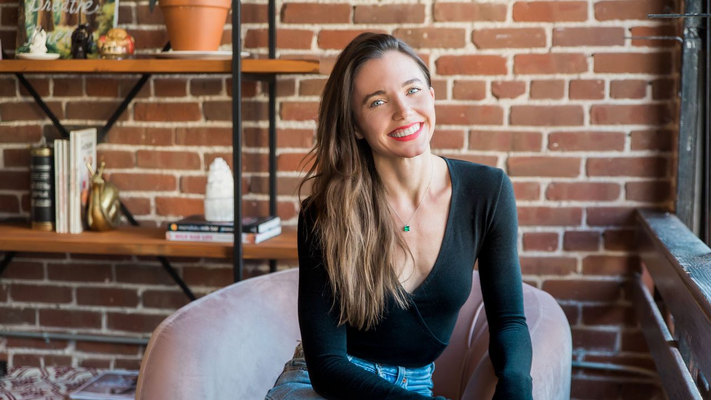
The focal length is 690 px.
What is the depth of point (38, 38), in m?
2.172
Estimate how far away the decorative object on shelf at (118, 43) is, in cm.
214.8
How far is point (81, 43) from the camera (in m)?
2.189
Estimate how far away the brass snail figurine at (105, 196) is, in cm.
226.6
